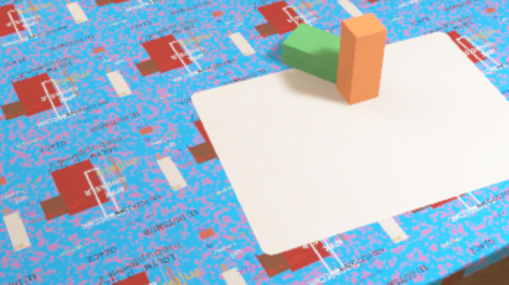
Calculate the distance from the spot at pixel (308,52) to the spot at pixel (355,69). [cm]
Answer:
10.4 centimetres
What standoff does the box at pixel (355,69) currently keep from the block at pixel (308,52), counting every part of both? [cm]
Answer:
0.8 centimetres
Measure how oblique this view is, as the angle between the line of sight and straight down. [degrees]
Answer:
45°
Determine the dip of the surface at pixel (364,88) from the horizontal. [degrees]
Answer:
90°
